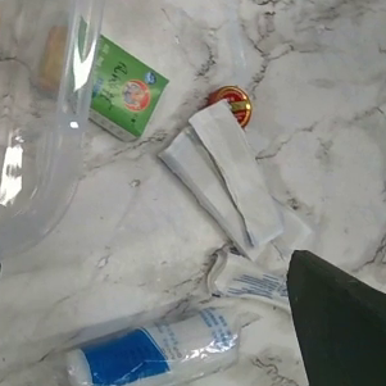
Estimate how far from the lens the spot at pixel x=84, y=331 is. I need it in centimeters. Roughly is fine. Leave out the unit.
25
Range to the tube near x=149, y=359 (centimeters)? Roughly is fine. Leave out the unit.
24
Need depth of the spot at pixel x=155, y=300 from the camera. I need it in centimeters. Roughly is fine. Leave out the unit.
27
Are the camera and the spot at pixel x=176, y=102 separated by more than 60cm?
Nope
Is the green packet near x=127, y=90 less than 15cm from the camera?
Nope
